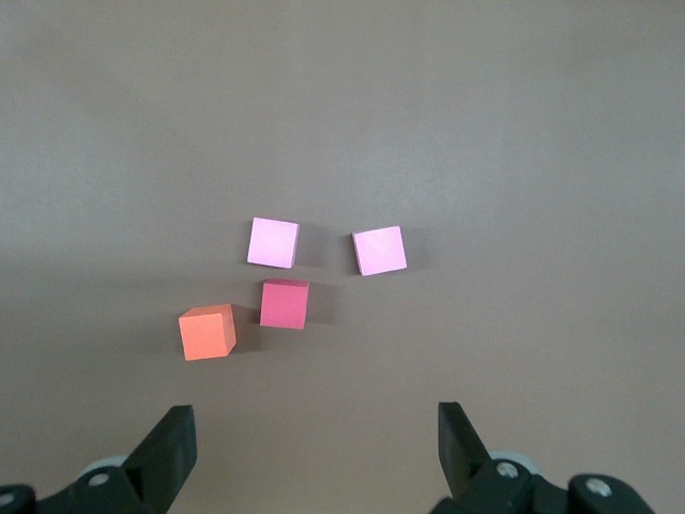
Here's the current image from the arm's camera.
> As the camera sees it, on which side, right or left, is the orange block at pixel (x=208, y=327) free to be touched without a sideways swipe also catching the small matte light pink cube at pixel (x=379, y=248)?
left
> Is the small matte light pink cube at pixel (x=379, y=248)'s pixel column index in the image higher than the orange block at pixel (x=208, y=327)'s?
yes
